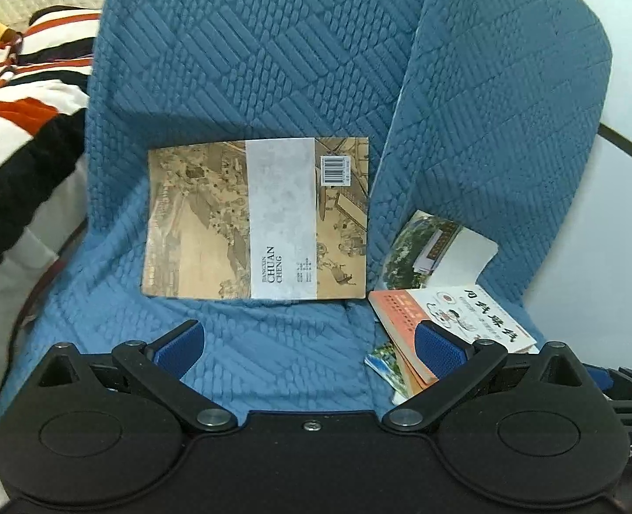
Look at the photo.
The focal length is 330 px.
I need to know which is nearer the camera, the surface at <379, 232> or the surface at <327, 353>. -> It looks like the surface at <327, 353> is nearer.
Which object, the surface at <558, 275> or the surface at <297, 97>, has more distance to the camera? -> The surface at <558, 275> is further away.
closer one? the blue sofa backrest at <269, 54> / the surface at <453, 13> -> Going with the surface at <453, 13>.
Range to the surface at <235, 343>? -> Depth: 31.5 centimetres.
